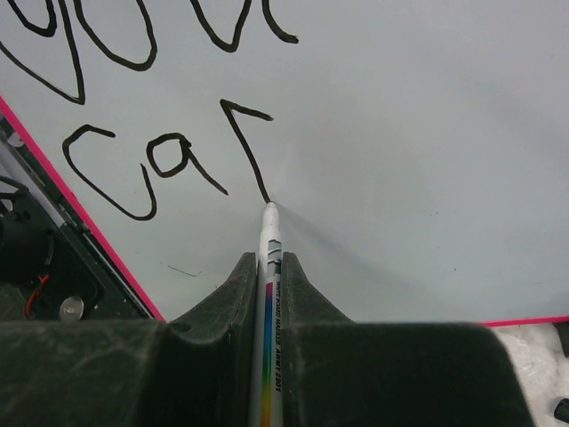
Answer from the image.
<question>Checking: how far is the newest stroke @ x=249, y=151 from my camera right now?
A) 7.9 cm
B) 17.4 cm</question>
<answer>B</answer>
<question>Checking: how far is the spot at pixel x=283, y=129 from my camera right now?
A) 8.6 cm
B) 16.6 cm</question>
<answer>B</answer>
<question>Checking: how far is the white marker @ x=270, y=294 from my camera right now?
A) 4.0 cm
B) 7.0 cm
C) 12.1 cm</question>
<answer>C</answer>
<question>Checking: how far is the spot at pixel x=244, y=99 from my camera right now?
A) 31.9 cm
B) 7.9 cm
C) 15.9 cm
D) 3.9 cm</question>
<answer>C</answer>
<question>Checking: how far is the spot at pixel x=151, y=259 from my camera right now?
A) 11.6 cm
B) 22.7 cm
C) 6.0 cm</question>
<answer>B</answer>
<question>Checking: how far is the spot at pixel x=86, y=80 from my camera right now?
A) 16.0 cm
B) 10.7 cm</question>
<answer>A</answer>
